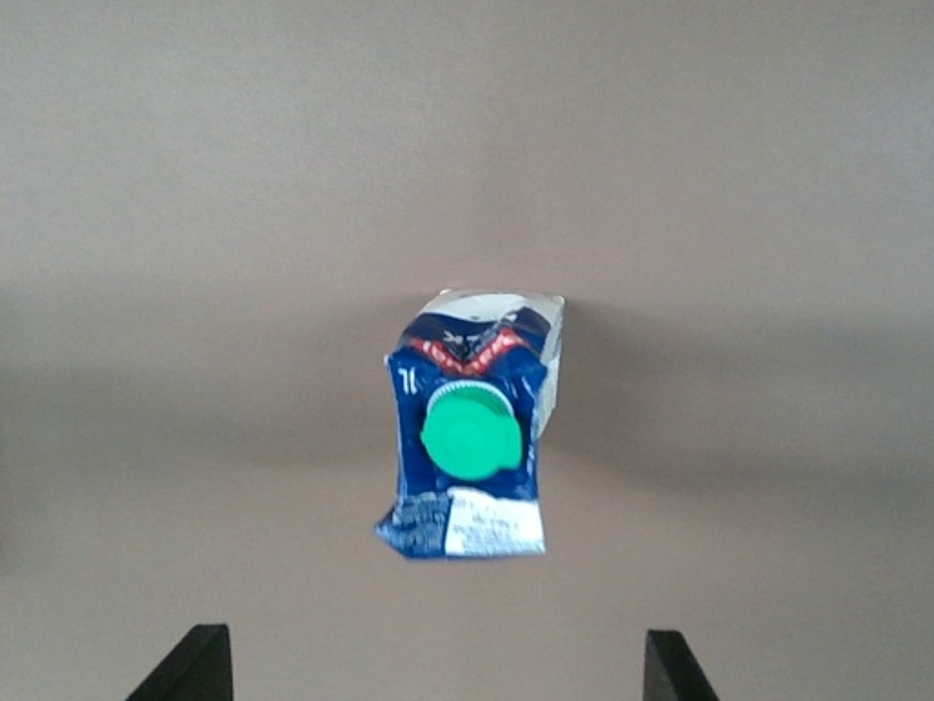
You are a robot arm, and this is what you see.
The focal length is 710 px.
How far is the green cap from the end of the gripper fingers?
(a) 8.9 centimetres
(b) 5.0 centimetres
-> (a) 8.9 centimetres
